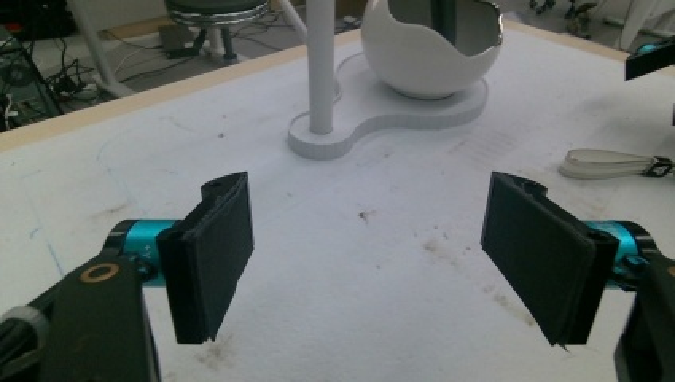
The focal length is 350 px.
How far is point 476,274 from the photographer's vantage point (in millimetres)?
215

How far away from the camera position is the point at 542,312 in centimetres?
8.1

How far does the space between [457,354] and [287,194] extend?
0.501 feet

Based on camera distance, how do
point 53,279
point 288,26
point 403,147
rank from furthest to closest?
point 288,26, point 403,147, point 53,279

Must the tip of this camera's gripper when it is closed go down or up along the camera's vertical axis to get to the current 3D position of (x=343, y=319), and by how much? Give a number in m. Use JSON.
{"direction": "down", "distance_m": 0.063}

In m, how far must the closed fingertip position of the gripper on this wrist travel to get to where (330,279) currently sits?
0.11

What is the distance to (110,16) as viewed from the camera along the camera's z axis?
1439mm

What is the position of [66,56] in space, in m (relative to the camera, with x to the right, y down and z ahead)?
(-1.424, -0.706, 1.795)

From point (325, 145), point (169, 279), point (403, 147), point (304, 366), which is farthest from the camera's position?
point (403, 147)

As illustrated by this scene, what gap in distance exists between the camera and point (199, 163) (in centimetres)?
28.4

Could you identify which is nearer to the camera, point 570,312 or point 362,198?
point 570,312

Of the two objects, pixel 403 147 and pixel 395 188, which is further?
pixel 403 147

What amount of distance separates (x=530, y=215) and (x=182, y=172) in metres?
0.26

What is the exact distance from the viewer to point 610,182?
0.944ft

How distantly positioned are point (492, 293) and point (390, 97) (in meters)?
0.21

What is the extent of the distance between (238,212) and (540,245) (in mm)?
76

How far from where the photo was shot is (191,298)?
0.07 metres

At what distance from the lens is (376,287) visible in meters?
0.21

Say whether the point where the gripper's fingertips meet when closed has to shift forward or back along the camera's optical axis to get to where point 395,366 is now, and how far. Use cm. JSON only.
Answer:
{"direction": "forward", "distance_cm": 6.0}

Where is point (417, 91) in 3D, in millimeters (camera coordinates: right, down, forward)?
(76, -95, 329)

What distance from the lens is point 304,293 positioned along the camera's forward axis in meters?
0.20

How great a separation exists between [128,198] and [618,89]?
0.54m

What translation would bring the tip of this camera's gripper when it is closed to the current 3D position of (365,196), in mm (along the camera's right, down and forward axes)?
(11, -3, 148)

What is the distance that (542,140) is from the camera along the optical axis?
329 mm

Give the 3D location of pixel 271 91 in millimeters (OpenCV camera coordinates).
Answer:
(-73, -109, 378)

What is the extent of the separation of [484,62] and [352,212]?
0.19 metres

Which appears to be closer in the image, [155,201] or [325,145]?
[155,201]
